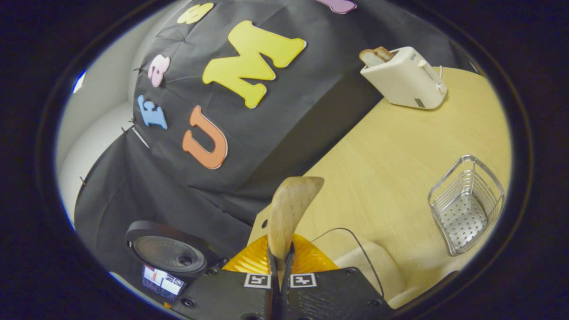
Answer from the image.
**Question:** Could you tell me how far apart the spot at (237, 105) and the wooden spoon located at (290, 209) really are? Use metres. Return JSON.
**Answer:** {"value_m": 0.595}

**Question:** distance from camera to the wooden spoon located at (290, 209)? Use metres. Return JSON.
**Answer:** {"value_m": 0.095}

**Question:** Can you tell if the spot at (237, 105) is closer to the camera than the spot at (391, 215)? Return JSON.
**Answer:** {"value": false}

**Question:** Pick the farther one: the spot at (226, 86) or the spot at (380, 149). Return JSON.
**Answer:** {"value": "spot at (226, 86)"}

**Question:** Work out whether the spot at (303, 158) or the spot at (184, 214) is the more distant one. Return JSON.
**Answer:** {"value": "spot at (184, 214)"}

